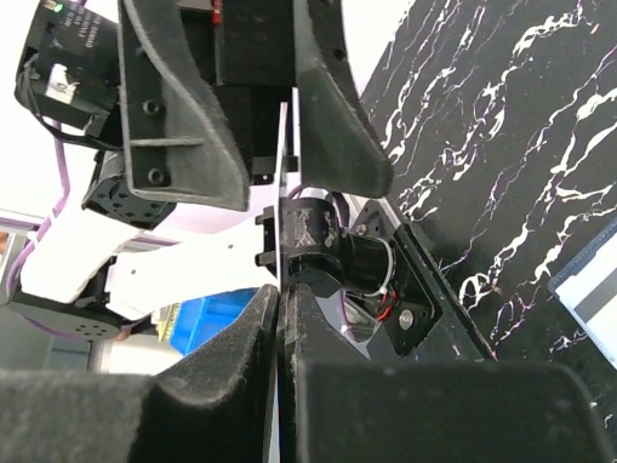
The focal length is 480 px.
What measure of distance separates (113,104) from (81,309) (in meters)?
0.288

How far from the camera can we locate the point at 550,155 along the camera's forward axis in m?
0.370

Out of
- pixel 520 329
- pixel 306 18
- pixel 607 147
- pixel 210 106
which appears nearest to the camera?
pixel 210 106

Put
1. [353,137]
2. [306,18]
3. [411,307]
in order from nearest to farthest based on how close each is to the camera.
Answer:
[353,137]
[306,18]
[411,307]

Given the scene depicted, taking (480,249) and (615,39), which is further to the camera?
(480,249)

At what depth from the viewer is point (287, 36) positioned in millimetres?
239

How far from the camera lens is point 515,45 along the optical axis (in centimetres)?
43.1

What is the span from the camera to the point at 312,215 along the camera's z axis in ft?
1.507

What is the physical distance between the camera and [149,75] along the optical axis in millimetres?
202

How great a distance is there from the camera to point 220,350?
92 mm

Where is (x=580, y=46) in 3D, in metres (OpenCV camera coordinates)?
(0.210, -0.143, 0.367)

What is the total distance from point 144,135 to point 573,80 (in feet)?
1.074

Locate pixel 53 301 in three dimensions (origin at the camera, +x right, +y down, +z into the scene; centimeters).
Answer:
(-25.6, 7.0, 47.5)

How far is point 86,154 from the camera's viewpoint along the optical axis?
2.046ft

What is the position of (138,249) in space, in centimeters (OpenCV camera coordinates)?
(-25.4, 2.6, 71.2)

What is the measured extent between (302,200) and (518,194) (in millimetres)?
195

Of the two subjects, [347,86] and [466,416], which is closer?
[466,416]

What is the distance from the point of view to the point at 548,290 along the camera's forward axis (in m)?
0.346

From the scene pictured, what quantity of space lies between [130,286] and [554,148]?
41.5 cm

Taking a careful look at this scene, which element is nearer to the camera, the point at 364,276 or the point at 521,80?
the point at 521,80

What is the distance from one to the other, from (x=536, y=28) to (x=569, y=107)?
0.095m

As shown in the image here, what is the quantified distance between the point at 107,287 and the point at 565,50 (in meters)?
0.480

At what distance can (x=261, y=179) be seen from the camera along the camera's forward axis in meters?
0.250
